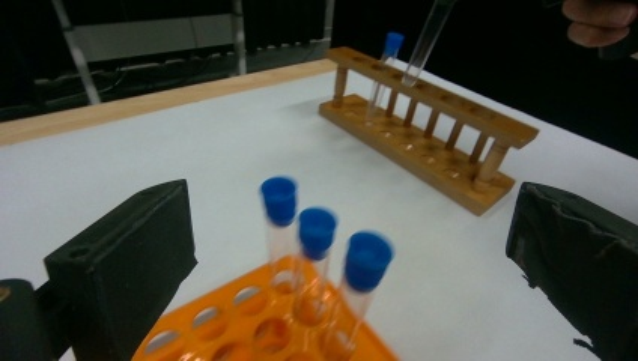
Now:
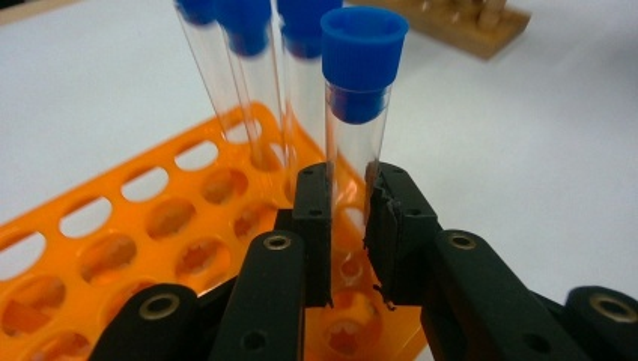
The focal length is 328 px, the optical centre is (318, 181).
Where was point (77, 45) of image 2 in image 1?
[143, 155]
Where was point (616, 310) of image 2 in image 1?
on the gripper
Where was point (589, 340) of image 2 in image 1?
on the gripper
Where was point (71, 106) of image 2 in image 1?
hidden
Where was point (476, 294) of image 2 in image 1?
on the gripper
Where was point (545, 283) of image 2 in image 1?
out of view
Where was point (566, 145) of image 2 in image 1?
[543, 307]
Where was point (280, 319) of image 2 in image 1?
on the gripper
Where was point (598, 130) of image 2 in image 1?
hidden
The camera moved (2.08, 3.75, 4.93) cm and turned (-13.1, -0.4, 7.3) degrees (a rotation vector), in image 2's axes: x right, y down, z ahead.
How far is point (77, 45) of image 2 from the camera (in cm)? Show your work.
In image 1: (143, 155)
Lens distortion: small
Without the rotation = (143, 155) rotated by (13.1, 0.4, -7.3) degrees = (133, 101)
Shift in x = 133 − 77 = 56 px
Pixels from centre = 133 − 318 = -185 px
Depth = (focal length × move right − pixels from centre × move ahead) / shift = (328 × 2.08 − (-185) × 4.93) / 56 = (682.24 − (-912.05)) / 56 = 1594.29 / 56 = 28.5 cm
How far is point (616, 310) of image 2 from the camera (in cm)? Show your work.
In image 1: it moves with the camera, so can't triangulate
Depth ≈ 5.7 cm
